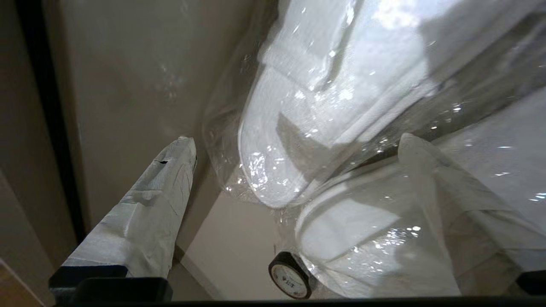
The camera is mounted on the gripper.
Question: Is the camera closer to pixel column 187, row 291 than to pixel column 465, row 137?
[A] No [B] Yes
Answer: A

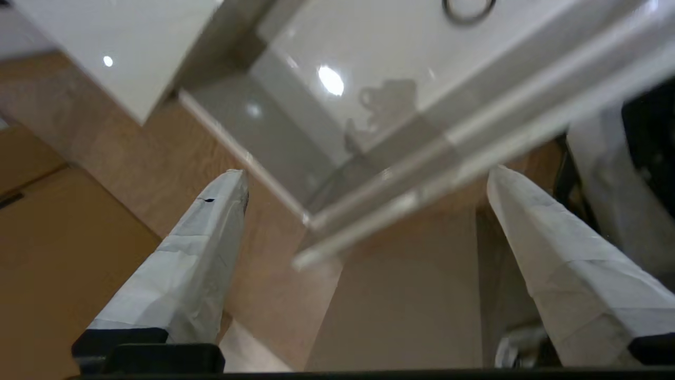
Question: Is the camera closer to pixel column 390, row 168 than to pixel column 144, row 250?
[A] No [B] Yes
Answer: B

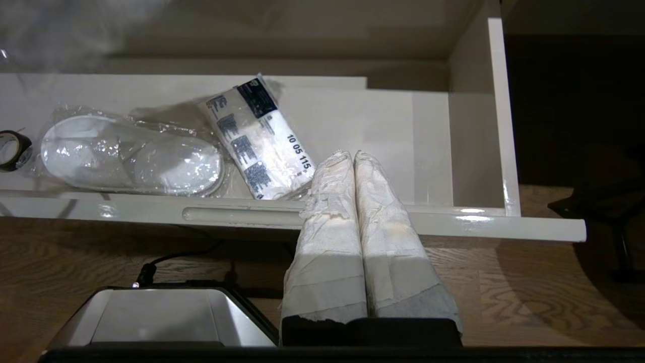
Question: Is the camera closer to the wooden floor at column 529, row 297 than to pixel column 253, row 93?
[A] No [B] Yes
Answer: A

